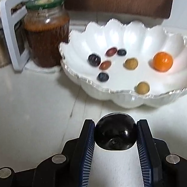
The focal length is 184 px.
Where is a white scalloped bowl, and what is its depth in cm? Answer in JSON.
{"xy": [87, 42], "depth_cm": 41.7}
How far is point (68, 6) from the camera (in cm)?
43.2
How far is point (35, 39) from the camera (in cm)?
34.6
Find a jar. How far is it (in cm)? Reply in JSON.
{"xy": [46, 32], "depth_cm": 33.9}
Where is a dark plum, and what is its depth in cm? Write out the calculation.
Position in the image: (115, 131)
Edges: (115, 113), (115, 151)
Apparent size = 151 - 113 = 38 px
Physical size ≈ 2.5 cm
Distance from the camera = focal length × physical size / apparent size = 184 × 2.5 / 38 = 12.1 cm
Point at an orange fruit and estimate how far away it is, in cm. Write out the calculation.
Position in the image: (163, 62)
Edges: (158, 71), (166, 52)
Apparent size = √((166 - 158)² + (71 - 52)²) = 21 px
Physical size ≈ 4.5 cm
Distance from the camera = focal length × physical size / apparent size = 184 × 4.5 / 21 = 39.4 cm
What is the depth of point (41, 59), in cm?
38.1
